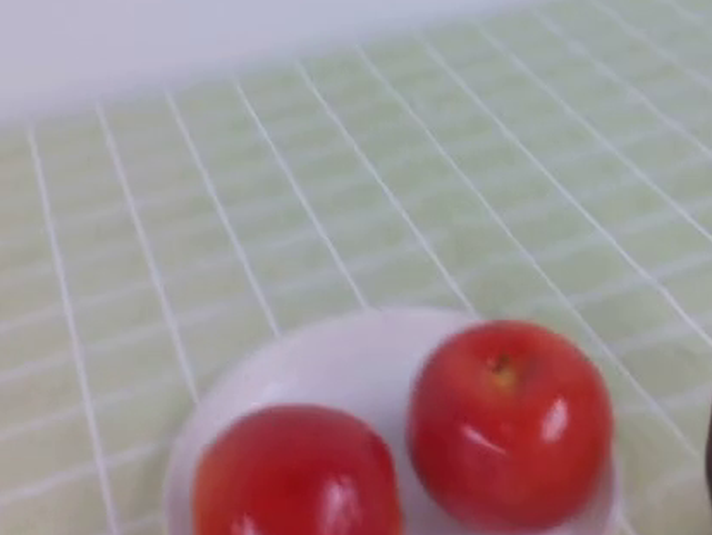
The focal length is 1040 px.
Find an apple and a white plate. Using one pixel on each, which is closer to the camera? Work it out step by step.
Apple: pixel (509, 408), depth ~ 38.3 cm
White plate: pixel (353, 362), depth ~ 50.2 cm
Compare the depths: 38.3 < 50.2
Answer: apple
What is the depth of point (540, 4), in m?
0.826
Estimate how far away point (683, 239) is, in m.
0.573
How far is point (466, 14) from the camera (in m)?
0.811
